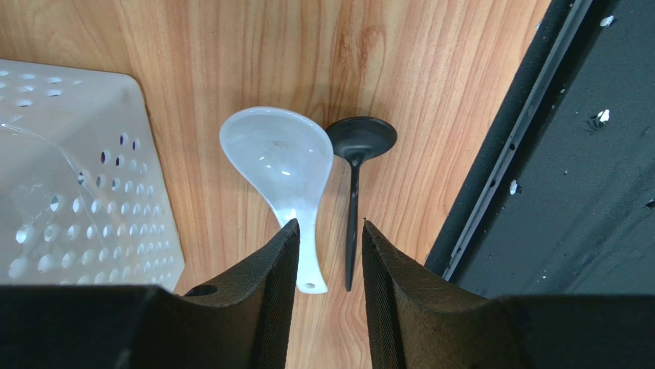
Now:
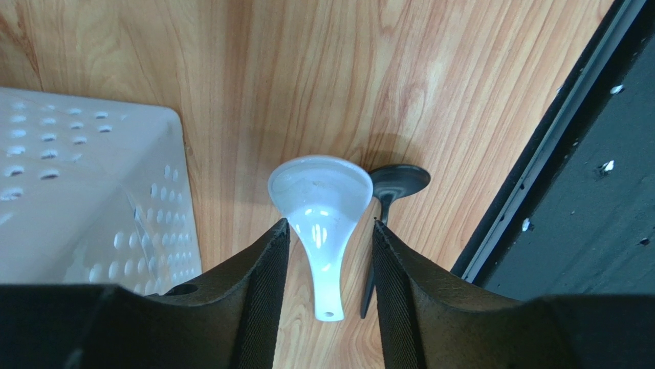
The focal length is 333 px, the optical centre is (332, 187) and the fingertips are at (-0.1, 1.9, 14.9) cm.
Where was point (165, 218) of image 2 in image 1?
[123, 186]
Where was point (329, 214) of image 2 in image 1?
[292, 175]
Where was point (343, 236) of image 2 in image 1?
[313, 200]
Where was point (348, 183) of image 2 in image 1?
[304, 139]
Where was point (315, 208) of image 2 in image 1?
[277, 169]
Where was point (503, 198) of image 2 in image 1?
[488, 158]
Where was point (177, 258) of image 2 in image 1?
[145, 229]
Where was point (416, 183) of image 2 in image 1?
[383, 140]
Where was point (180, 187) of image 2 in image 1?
[145, 158]
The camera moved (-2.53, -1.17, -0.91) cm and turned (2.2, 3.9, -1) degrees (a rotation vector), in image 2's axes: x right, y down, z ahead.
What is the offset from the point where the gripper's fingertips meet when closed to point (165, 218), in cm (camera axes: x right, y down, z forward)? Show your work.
Match in image 1: (123, 186)
Lens distortion: small
Without the rotation = (123, 186) rotated by (-2.2, -3.9, 1) degrees = (90, 195)
Parallax in x = 90 - 165 = -75 px
Pixels from centre = 90 - 332 = -242 px
Depth = (focal length · move right - pixels from centre · move ahead) / parallax = (333 · (-2.53) - (-242) · (-0.91)) / (-75) = (-842.49 - 220.22) / (-75) = -1062.71 / (-75) = 14.2 cm
Right of the camera = (x - centre x) · depth / focal length = (165 - 332) · 14.2 / 333 = -7.1 cm
Down from the camera = (y - centre y) · depth / focal length = (218 - 187) · 14.2 / 333 = 1.3 cm
Offset = (right, down, depth) - fingertips = (-7.1, 1.3, 14.2) - (-0.1, 1.9, 14.9) = (-7.0, -0.6, -0.7) cm
Is that point where the fingertips would close? no
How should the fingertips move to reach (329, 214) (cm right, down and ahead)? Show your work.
Match in image 1: (292, 175)
Lens distortion: small
Without the rotation = (292, 175) rotated by (-2.2, -3.9, 1) degrees = (269, 187)
Parallax in x = 269 - 329 = -60 px
Pixels from centre = 269 - 332 = -63 px
Depth = (focal length · move right - pixels from centre · move ahead) / parallax = (333 · (-2.53) - (-63) · (-0.91)) / (-60) = (-842.49 - 57.33) / (-60) = -899.82 / (-60) = 15.0 cm
Right of the camera = (x - centre x) · depth / focal length = (329 - 332) · 15.0 / 333 = -0.1 cm
Down from the camera = (y - centre y) · depth / focal length = (214 - 187) · 15.0 / 333 = 1.2 cm
Offset = (right, down, depth) - fingertips = (-0.1, 1.2, 15.0) - (-0.1, 1.9, 14.9) = (0.0, -0.7, 0.1) cm
Is that point where the fingertips would close? maybe
